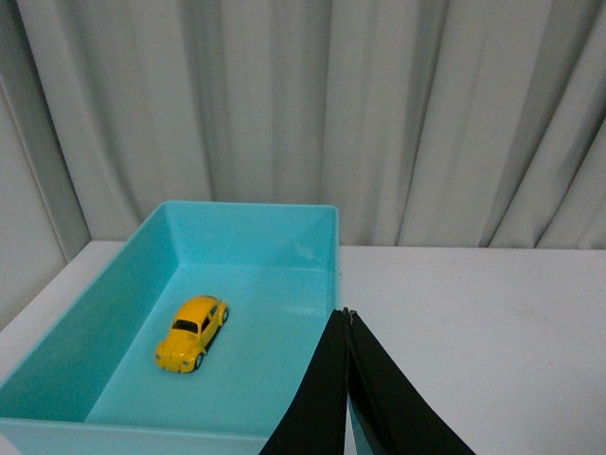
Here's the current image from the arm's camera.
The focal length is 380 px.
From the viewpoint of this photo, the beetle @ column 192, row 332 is 39.2cm away.
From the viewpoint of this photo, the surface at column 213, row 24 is 44.4cm away.
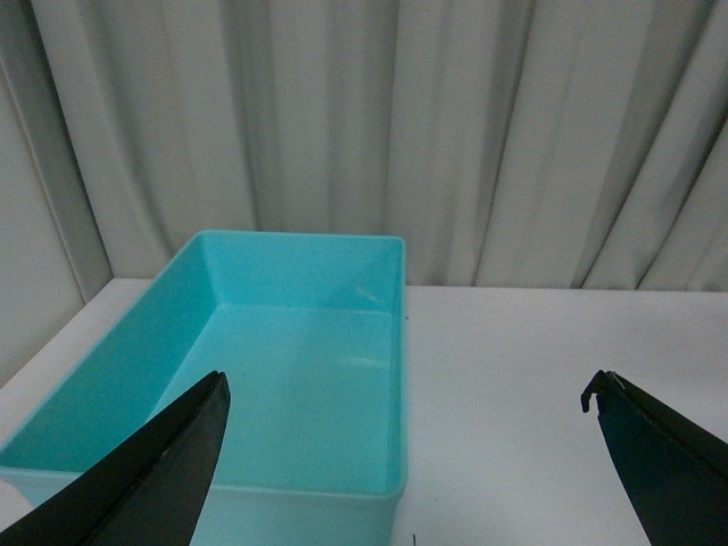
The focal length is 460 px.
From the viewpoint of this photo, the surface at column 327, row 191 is 54.5cm away.
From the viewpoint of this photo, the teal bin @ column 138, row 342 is 39.6cm away.
